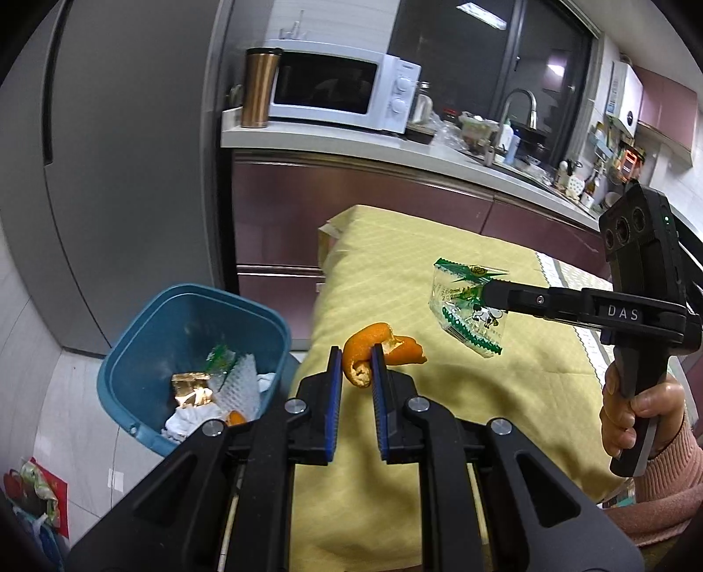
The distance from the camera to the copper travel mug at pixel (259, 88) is 46.9cm.
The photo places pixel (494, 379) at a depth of 21.8cm.
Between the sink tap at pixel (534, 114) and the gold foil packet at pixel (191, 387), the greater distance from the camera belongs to the sink tap.
